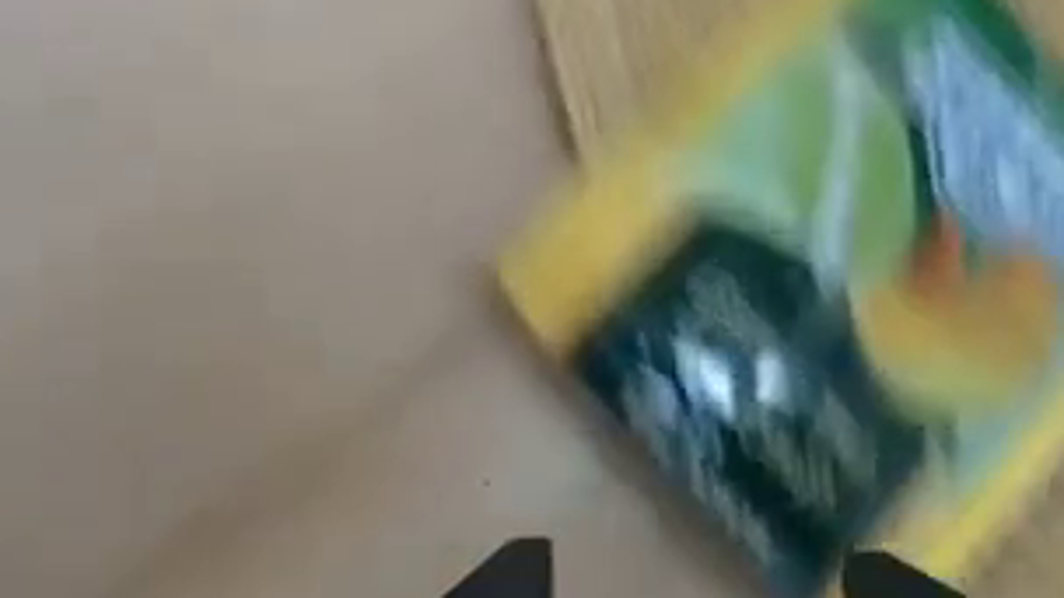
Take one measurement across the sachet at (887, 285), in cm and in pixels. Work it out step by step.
Real size ~ 6.7 cm
Opposite edges: (688, 68), (1054, 468)
Size in pixels = sqrt((1054 - 688)**2 + (468 - 68)**2) = 542 px
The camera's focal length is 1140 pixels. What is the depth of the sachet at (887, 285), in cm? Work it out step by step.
Distance = focal length * real size / size in pixels = 1140 * 6.7 / 542 = 14.1 cm
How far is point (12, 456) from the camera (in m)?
0.114
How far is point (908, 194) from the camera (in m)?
0.134
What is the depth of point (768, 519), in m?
0.130
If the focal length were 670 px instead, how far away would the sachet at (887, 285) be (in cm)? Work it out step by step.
Distance = focal length * real size / size in pixels = 670 * 6.7 / 542 = 8.3 cm
